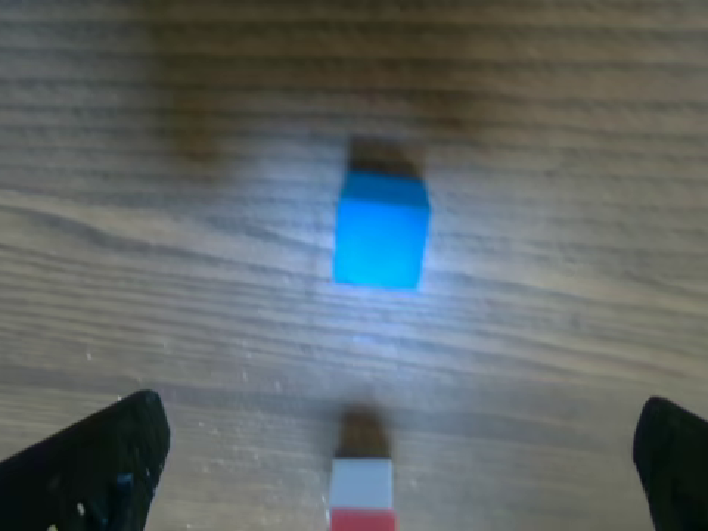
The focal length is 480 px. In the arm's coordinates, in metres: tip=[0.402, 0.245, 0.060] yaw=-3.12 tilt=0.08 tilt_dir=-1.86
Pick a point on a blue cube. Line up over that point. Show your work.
Blue cube: at (381, 230)
Going straight down, the gripper lands at: (397, 266)
Gap right in the picture: about -0.005 m
Gap up in the picture: about 0.021 m
Picture right, in the arm's axes = (cos(yaw), sin(yaw)) = (cos(-3.12), sin(-3.12)) = (-1.000, -0.022)
Picture up, in the arm's axes = (-sin(yaw), cos(yaw)) = (0.022, -1.000)
Move = gap right * picture right + gap up * picture up = -0.005 * (-1.000, -0.022) + 0.021 * (0.022, -1.000) = (0.005, -0.021) m
New position = tip + move = (0.402, 0.245) + (0.005, -0.021) = (0.407, 0.224) m
Length of the move = sqrt(0.005^2 + (-0.021)^2) = 0.022 m
Lined up already (within 0.02 m)? 0.022 >= 0.02, so no
